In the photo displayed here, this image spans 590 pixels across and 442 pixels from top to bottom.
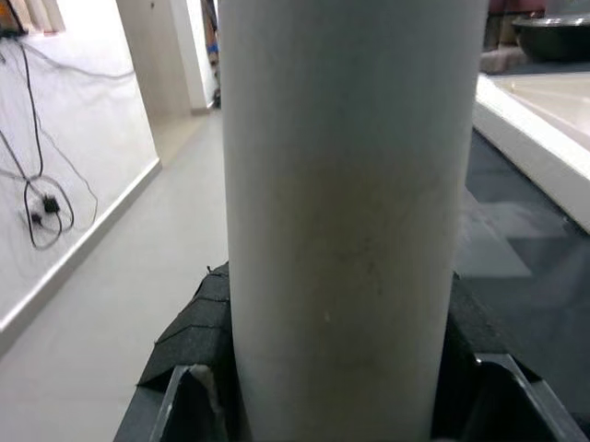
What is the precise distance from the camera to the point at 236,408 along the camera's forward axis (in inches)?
2.64

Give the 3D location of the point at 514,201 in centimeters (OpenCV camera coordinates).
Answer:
(18.1, -1.6, 32.3)

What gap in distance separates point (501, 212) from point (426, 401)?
28.4 cm

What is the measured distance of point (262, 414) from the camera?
0.208 ft

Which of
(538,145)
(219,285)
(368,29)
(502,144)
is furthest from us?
(502,144)

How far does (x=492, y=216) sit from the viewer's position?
0.303 meters

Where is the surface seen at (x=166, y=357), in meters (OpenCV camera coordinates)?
(-0.022, 0.022, 0.061)

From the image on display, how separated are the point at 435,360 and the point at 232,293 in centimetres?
3.6

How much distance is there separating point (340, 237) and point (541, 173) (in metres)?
0.363

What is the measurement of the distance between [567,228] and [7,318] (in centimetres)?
144.3

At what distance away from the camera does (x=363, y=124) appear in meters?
0.051

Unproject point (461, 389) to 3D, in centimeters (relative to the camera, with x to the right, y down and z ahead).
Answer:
(2.6, 2.8, 6.2)

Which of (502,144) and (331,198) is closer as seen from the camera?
(331,198)

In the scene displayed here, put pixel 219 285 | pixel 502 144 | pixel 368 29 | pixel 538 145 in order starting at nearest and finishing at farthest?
pixel 368 29
pixel 219 285
pixel 538 145
pixel 502 144

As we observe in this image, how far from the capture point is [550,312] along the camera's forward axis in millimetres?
208

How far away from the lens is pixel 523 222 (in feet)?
0.964

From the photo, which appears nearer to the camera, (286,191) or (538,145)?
(286,191)

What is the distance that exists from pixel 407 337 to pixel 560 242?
0.879ft

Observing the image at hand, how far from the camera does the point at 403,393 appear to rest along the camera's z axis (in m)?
0.060

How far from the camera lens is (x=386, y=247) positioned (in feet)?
0.175

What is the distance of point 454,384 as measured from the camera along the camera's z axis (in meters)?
0.063

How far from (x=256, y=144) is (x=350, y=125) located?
0.54 inches

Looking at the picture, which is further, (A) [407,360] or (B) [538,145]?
(B) [538,145]
